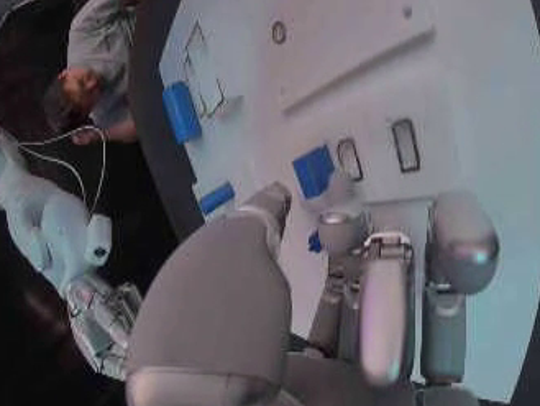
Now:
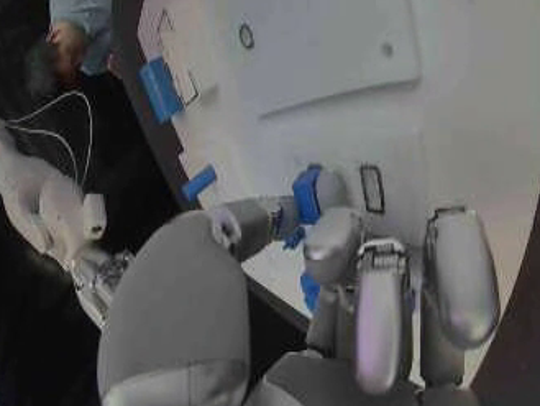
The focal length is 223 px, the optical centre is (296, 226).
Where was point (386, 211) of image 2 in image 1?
[421, 167]
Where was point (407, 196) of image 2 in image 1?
[438, 142]
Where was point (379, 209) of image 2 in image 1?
[414, 166]
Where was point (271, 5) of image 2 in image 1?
out of view
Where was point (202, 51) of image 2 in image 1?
[231, 59]
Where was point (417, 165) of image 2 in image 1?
[443, 107]
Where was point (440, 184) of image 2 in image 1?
[465, 126]
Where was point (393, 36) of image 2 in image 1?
[410, 0]
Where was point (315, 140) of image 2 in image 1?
[344, 115]
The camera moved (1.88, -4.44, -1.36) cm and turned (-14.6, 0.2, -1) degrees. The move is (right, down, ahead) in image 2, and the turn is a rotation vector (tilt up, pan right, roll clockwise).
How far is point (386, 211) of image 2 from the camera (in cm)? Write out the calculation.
Match in image 1: (421, 167)
Lens distortion: too large to triangulate
Depth by eye ~ 11.1 cm
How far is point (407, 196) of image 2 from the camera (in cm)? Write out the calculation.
Match in image 1: (438, 142)
Lens distortion: too large to triangulate
Depth by eye ~ 9.9 cm
